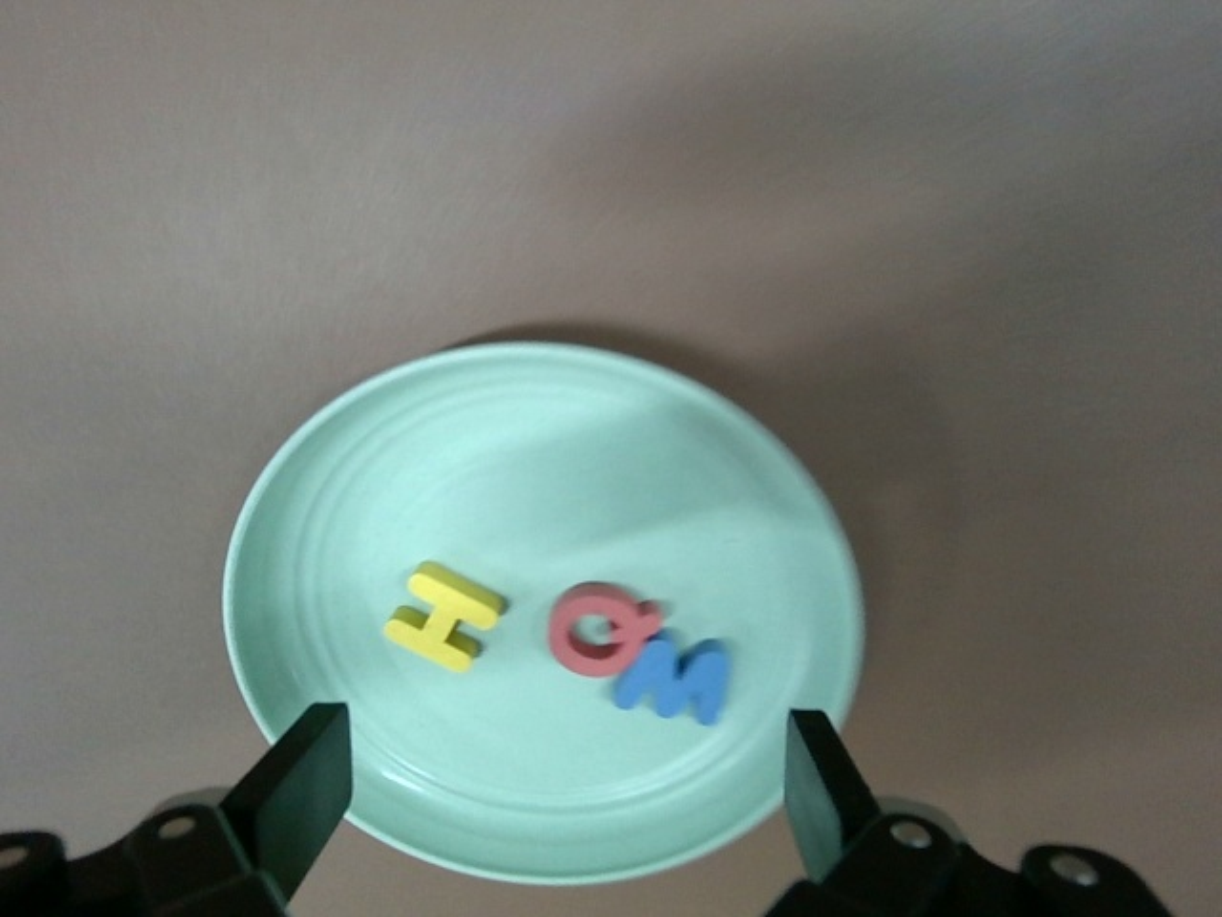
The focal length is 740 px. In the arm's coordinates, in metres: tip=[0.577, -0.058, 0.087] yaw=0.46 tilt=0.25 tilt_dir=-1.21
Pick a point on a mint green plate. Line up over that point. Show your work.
Mint green plate: at (541, 469)
Going straight down, the gripper lands at: (591, 566)
Gap right in the picture ≈ -0.015 m
Gap up in the picture ≈ 0.035 m
Picture right, in the arm's axes = (cos(yaw), sin(yaw)) = (cos(0.46), sin(0.46)) = (0.896, 0.444)
Picture up, in the arm's axes = (-sin(yaw), cos(yaw)) = (-0.444, 0.896)
Move = gap right * picture right + gap up * picture up = -0.015 * (0.896, 0.444) + 0.035 * (-0.444, 0.896) = (-0.029, 0.025) m
New position = tip + move = (0.577, -0.058) + (-0.029, 0.025) = (0.548, -0.033) m
Length of the move = sqrt((-0.029)^2 + 0.025^2) = 0.038 m
Lined up already (within 0.02 m)? 0.038 >= 0.02, so no
